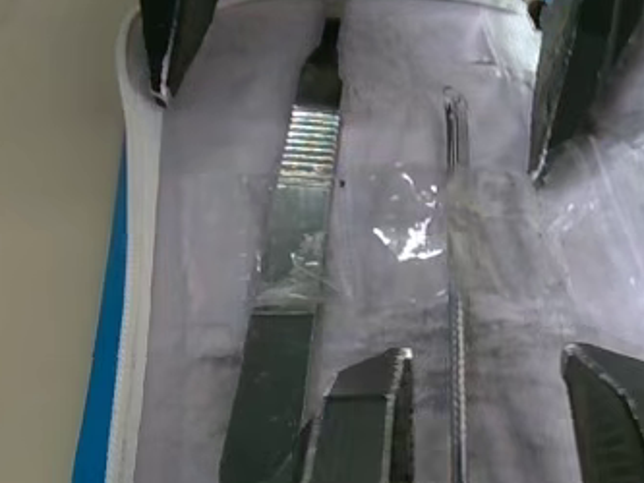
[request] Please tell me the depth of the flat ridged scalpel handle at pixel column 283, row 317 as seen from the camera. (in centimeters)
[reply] 12.8
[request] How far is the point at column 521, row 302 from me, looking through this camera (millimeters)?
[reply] 131
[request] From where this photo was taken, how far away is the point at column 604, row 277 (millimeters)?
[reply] 131
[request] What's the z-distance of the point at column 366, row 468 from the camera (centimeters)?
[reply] 6.7
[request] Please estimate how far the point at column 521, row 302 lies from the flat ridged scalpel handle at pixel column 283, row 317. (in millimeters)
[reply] 42
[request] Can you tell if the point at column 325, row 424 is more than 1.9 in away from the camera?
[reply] Yep
